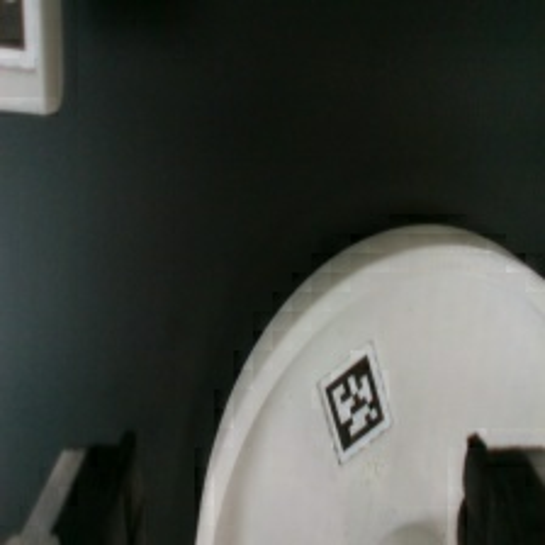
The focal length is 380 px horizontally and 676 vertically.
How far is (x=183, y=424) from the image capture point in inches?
6.78

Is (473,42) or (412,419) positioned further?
(412,419)

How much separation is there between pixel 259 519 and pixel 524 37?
0.522 feet

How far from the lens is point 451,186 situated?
16.0 cm

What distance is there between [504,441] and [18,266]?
0.216 m

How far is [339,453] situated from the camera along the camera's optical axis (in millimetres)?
173

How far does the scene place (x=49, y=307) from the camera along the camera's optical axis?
16.1cm

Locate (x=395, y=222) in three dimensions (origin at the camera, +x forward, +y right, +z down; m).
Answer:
(0.162, 0.050, -0.011)

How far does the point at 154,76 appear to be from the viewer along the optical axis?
14.8cm

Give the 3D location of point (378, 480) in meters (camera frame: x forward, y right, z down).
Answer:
(0.176, 0.047, 0.055)

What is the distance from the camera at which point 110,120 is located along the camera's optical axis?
0.150 metres

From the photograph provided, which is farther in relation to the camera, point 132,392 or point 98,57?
point 132,392

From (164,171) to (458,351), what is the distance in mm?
132

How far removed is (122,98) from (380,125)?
0.102 m

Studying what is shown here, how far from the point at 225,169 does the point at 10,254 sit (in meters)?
0.090

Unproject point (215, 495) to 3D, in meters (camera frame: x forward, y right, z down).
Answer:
(0.157, -0.025, 0.052)

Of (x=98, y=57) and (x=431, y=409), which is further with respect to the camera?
(x=431, y=409)

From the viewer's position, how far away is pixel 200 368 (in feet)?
0.553

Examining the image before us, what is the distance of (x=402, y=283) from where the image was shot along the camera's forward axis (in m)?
0.160

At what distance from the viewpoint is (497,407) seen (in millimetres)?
174

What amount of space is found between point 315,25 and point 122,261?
9.4 cm
